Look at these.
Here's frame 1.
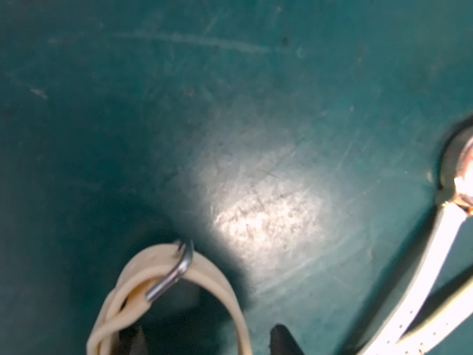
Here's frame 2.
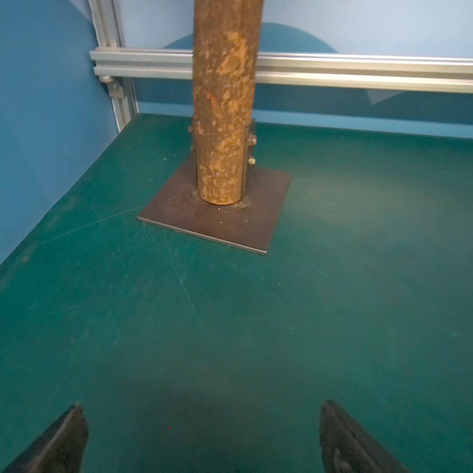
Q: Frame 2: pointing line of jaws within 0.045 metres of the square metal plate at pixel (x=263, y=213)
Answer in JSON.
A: {"answer": false}
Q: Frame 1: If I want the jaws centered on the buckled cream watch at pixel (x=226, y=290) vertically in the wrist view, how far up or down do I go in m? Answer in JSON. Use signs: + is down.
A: {"down_m": -0.012}
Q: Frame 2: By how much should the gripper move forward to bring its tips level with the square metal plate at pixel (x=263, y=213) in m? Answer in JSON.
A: {"answer_m": 0.210}
